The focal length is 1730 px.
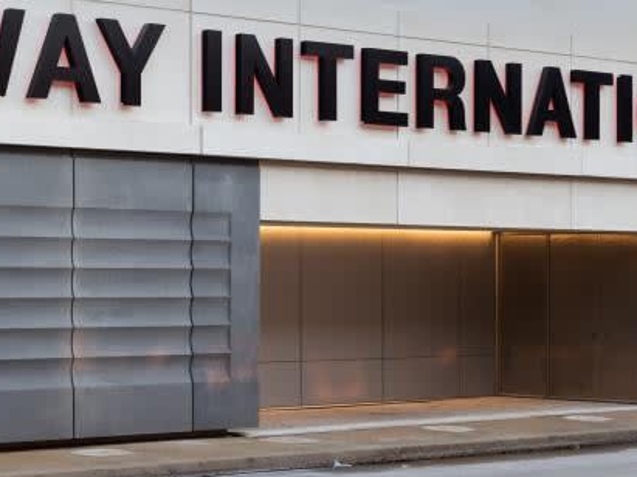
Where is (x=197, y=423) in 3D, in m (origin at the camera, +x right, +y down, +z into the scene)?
(-1.54, 2.36, 22.02)

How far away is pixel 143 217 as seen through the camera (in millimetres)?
21463

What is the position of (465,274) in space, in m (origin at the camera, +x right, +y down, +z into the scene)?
(2.61, 0.65, 30.78)

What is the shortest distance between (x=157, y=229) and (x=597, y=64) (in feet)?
29.4

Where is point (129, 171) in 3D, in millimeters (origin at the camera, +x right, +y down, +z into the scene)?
(-2329, -830, 21301)

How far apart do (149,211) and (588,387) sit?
1117cm

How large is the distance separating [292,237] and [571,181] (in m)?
4.55

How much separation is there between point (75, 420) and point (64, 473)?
3117mm

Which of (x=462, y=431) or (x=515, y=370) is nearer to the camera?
(x=462, y=431)

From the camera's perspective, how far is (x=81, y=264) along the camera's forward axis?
20.9 m

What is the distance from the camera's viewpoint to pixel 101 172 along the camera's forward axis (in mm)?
21011

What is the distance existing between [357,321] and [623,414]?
511 centimetres

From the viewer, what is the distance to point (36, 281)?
67.1ft

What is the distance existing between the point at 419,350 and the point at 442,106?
611cm

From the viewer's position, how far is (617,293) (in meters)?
29.5

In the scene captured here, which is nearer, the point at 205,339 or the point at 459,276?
the point at 205,339

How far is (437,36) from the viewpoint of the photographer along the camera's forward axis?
82.2ft

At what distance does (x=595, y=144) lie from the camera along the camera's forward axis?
2735 centimetres

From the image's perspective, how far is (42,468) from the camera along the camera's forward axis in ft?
58.9

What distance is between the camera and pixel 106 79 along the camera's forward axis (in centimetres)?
2114

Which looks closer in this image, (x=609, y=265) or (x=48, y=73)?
(x=48, y=73)
